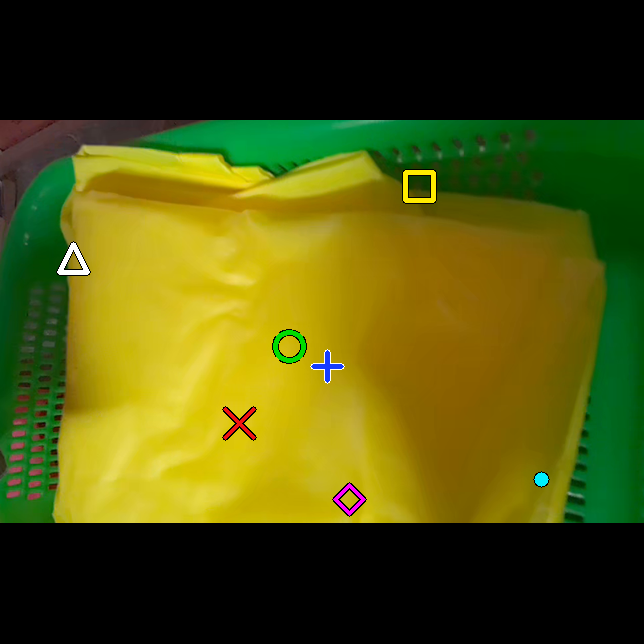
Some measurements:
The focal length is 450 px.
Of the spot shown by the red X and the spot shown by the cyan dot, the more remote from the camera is the spot shown by the red X.
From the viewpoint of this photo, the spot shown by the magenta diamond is 15 cm away.
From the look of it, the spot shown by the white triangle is 23 cm from the camera.
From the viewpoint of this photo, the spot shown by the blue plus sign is 16 cm away.
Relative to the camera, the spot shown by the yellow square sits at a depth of 17 cm.
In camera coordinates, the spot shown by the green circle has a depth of 17 cm.
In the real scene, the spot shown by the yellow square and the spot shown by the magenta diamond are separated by 11 cm, point to point.
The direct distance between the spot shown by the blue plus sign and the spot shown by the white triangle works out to 16 cm.
